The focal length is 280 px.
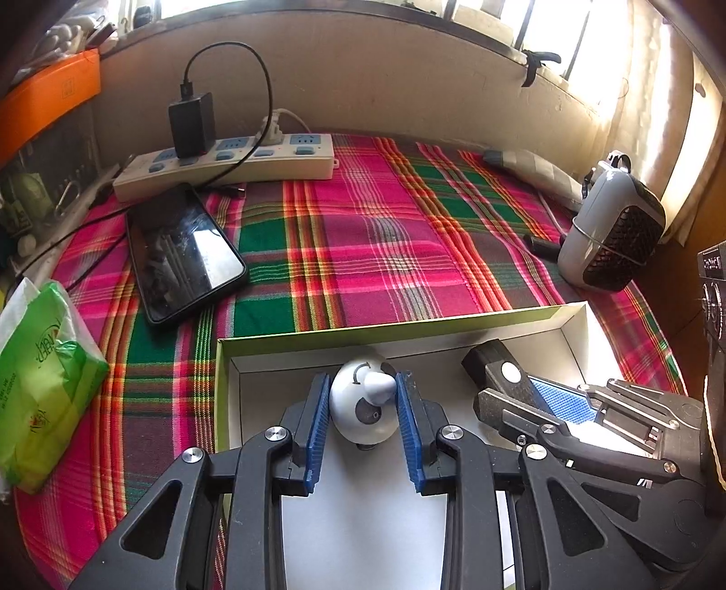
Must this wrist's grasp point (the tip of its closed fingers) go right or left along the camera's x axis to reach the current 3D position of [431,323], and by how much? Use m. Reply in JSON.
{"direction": "right", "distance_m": 0.033}

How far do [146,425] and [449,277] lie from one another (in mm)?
222

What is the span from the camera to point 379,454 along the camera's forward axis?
122mm

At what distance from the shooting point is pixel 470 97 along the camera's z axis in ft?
1.081

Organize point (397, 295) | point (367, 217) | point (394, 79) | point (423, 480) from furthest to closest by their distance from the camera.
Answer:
point (394, 79) > point (367, 217) > point (397, 295) > point (423, 480)

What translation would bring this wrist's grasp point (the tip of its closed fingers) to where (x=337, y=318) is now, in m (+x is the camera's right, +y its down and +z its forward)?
(-0.014, -0.029, 0.033)

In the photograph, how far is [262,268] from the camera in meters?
0.178

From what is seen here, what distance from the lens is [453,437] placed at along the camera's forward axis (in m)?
0.075

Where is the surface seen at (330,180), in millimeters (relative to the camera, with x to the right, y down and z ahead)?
(-32, -129, 259)

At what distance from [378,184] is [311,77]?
0.684 feet

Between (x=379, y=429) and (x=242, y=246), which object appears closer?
(x=379, y=429)

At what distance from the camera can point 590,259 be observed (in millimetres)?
191

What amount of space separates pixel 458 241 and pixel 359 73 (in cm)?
29.0

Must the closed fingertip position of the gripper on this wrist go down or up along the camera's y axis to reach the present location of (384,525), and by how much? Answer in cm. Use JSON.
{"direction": "down", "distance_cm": 6.6}

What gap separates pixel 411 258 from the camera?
0.207 meters

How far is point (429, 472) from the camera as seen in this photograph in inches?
2.61

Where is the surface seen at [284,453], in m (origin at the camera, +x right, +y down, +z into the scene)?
(-0.023, 0.043, 0.073)

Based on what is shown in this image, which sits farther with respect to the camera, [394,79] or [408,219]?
[394,79]

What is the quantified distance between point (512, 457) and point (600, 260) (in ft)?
0.757

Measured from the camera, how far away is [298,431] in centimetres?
8.0

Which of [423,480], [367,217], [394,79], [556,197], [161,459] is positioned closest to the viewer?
[423,480]

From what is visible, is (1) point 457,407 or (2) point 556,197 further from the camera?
(2) point 556,197

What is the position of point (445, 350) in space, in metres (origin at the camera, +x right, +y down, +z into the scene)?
(0.049, 0.024, 0.159)

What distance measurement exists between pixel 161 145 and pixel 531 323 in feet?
1.631

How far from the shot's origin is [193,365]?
13.2cm

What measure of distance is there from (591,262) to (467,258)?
127mm

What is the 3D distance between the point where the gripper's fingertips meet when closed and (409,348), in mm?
33
